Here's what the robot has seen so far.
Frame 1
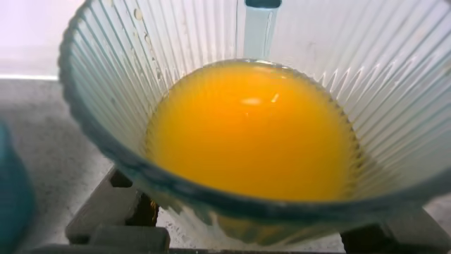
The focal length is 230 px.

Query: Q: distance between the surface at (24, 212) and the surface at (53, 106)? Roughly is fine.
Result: Roughly 138 millimeters
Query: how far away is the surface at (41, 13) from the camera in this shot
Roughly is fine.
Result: Roughly 229 millimeters
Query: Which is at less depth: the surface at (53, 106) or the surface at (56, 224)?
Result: The surface at (56, 224)
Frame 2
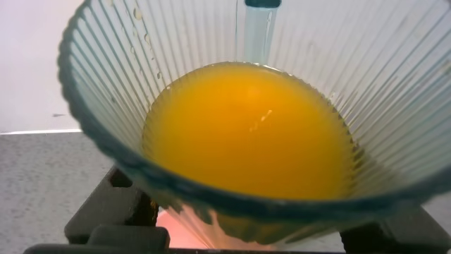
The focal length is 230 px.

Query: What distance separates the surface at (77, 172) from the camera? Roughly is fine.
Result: Roughly 352 millimeters
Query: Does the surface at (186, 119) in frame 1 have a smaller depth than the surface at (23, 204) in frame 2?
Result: Yes
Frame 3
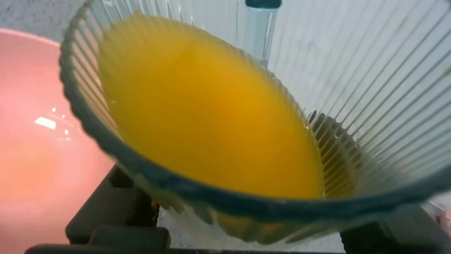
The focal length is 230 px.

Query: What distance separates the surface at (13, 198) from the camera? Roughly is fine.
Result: Roughly 163 millimeters
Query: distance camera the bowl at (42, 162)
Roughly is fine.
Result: Roughly 178 millimeters
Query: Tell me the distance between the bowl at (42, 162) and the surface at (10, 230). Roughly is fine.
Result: Roughly 49 millimeters
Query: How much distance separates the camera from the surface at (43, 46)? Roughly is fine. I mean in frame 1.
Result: Roughly 261 millimeters
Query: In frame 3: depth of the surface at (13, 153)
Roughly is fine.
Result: Roughly 170 millimeters
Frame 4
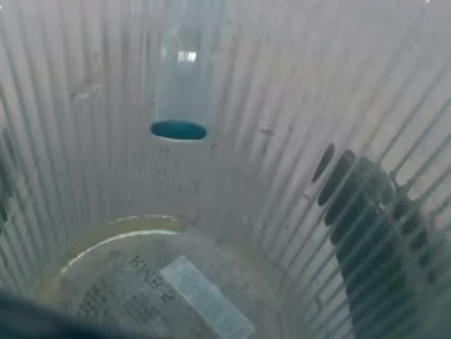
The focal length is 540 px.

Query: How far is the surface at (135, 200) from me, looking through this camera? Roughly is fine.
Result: Roughly 158 millimeters
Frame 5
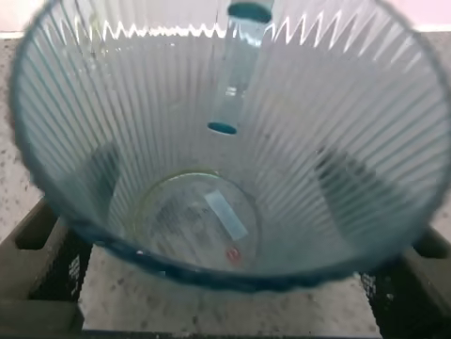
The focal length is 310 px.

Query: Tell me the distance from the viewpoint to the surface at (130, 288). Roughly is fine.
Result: Roughly 133 millimeters
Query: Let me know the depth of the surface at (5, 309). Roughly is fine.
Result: Roughly 56 millimeters
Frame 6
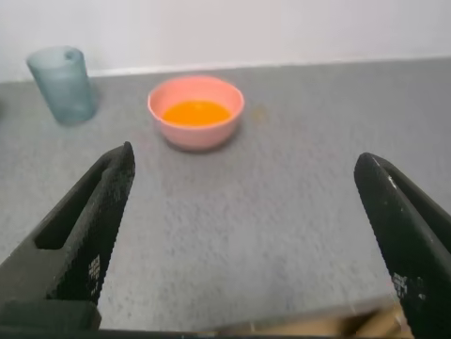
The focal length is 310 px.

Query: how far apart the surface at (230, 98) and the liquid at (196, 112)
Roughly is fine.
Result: Roughly 64 millimeters
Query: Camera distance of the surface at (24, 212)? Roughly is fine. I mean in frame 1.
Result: Roughly 178 millimeters
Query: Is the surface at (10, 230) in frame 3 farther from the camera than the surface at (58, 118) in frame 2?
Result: No
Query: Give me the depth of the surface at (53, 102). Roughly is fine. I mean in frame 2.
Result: Roughly 353 millimeters
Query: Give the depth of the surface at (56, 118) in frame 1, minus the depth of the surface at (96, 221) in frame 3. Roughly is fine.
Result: 193 millimeters
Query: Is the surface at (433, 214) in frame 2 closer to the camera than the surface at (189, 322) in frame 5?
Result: No
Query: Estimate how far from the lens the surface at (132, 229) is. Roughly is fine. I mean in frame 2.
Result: Roughly 63 millimeters
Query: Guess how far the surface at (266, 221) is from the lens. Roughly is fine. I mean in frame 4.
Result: Roughly 158 millimeters
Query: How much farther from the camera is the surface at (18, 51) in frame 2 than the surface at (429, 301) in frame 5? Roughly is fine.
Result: 217 millimeters
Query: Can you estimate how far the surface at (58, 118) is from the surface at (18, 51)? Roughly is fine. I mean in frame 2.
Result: Roughly 122 millimeters
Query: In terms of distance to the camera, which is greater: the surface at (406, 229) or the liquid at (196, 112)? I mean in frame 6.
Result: The liquid at (196, 112)
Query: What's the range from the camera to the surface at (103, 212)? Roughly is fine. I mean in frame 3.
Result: Roughly 70 millimeters
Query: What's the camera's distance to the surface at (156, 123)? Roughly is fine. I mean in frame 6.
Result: Roughly 447 millimeters
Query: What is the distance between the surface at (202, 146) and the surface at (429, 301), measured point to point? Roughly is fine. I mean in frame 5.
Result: Roughly 116 millimeters
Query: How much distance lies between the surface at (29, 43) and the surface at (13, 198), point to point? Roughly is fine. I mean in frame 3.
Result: Roughly 109 millimeters
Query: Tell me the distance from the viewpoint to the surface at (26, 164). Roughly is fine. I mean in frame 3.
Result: Roughly 173 millimeters
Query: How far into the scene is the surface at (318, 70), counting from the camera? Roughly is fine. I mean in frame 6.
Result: Roughly 708 millimeters
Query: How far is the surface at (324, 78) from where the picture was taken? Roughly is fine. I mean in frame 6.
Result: Roughly 679 millimeters
